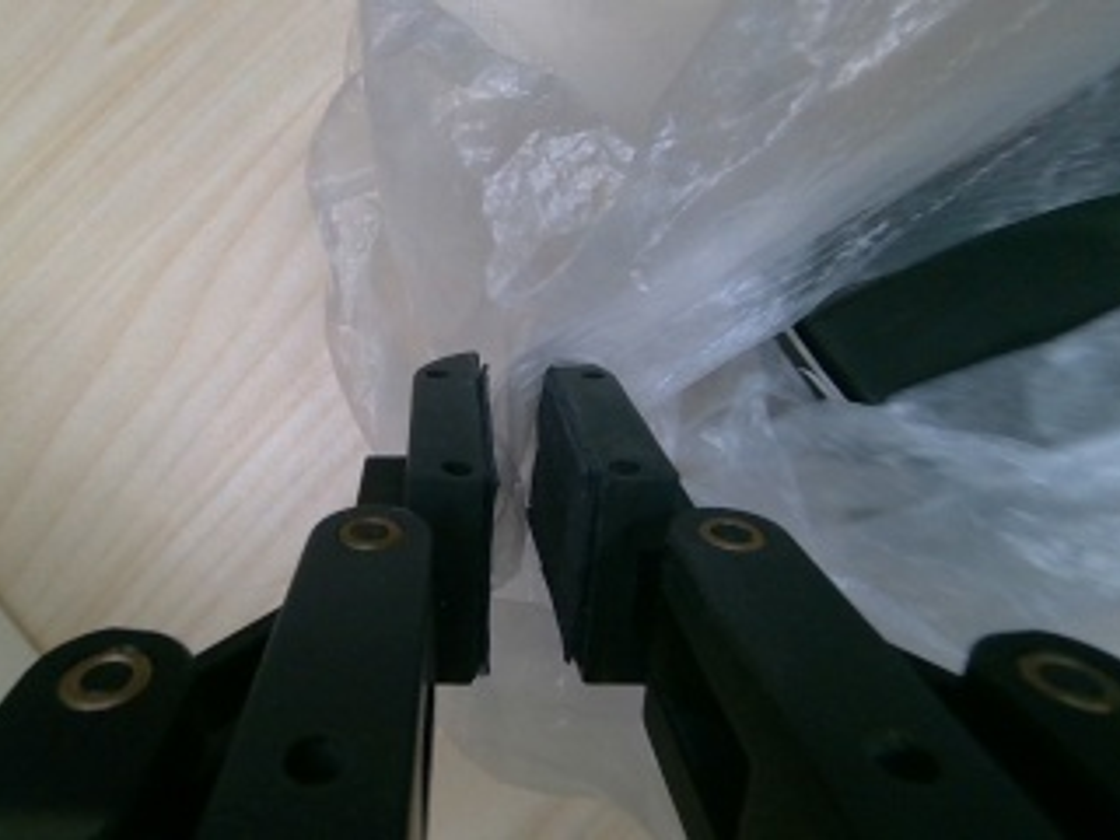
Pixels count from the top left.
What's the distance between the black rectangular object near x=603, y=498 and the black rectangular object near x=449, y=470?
0.019 metres
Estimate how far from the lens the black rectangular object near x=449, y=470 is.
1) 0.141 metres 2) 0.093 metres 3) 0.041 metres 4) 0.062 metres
2) 0.093 metres
